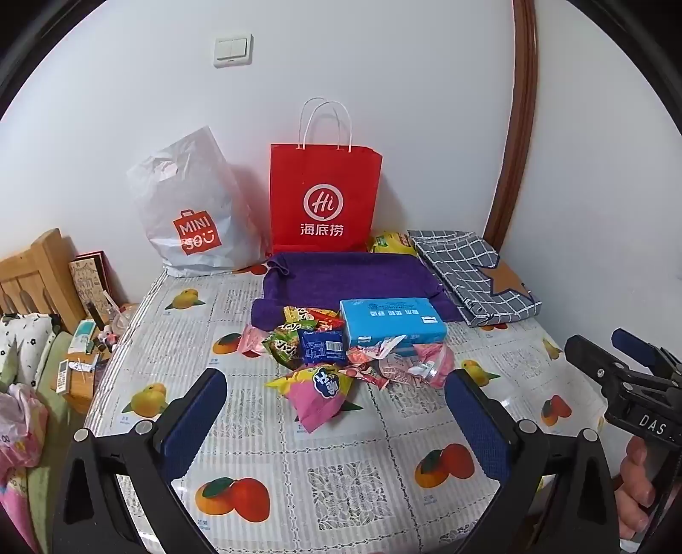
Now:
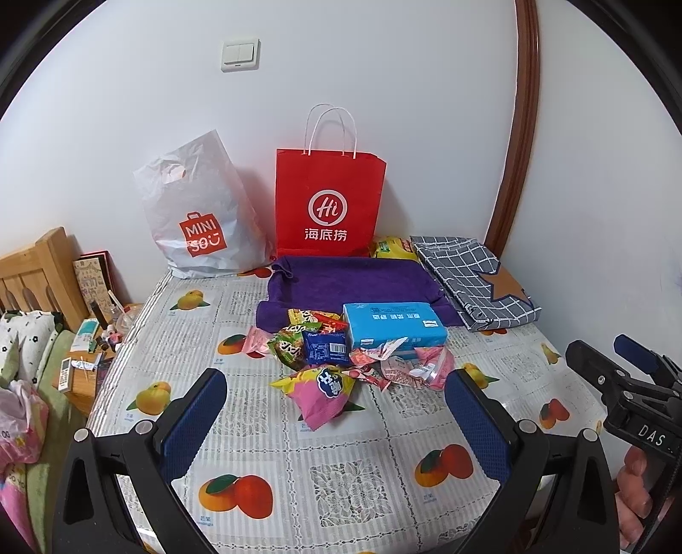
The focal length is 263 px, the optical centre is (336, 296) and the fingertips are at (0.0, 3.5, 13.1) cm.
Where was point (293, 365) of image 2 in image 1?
[288, 364]
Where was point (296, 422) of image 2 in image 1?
[292, 423]
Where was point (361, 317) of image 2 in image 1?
[358, 314]
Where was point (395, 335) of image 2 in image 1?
[393, 332]
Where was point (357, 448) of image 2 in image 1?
[355, 449]
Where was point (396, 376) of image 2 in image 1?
[395, 374]
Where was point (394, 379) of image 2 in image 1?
[393, 378]
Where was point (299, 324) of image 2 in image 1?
[295, 322]
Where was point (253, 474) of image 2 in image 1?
[250, 477]
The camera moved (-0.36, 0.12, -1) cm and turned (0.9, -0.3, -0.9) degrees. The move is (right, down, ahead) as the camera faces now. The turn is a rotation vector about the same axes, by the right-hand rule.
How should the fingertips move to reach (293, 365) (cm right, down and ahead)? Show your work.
Same point in image 1: (288, 364)
Lens distortion: small
Without the rotation = (288, 364) rotated by (-0.9, 0.3, 0.9) degrees = (288, 368)
Parallax in x = 288 − 293 = -5 px, too small to triangulate
Depth by eye ≈ 34.9 cm
Right of the camera ≈ -6.0 cm
Down from the camera ≈ 9.5 cm
From the fingertips = (right, down, depth) − fingertips = (-6.0, 9.5, 34.9) − (0.0, 3.5, 13.1) = (-6.0, 6.0, 21.8) cm
Between the fingers? no
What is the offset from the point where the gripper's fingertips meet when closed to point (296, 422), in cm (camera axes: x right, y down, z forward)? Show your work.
Same point in image 1: (292, 423)
Lens distortion: small
Without the rotation = (292, 423) rotated by (-0.9, 0.3, 0.9) degrees = (291, 427)
Parallax in x = 291 − 296 = -5 px, too small to triangulate
Depth by eye ≈ 29.4 cm
Right of the camera ≈ -5.0 cm
Down from the camera ≈ 15.6 cm
From the fingertips = (right, down, depth) − fingertips = (-5.0, 15.6, 29.4) − (0.0, 3.5, 13.1) = (-5.0, 12.1, 16.3) cm
Between the fingers? no
